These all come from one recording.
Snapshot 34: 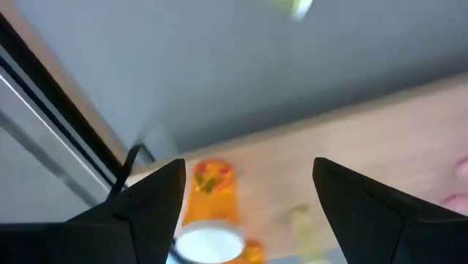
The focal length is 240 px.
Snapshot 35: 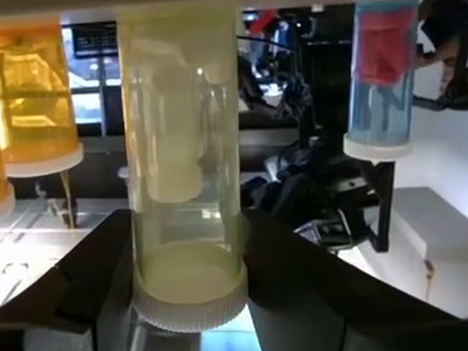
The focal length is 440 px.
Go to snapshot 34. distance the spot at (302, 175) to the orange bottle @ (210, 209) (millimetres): 93
